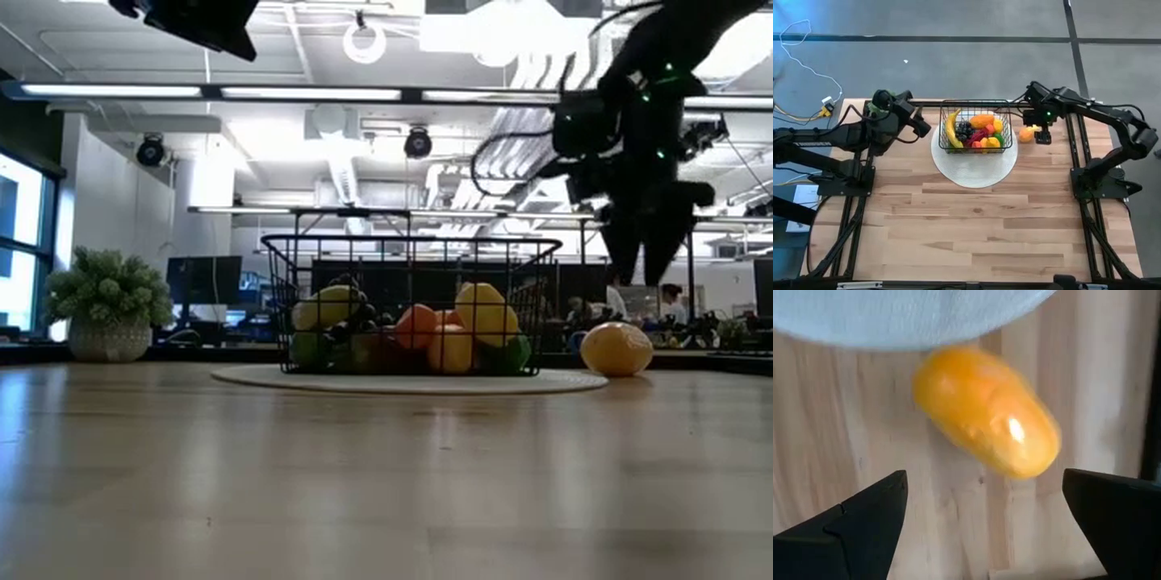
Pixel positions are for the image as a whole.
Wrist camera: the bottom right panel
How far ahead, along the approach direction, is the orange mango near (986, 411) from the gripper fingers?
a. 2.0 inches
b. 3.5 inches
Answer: a. 2.0 inches
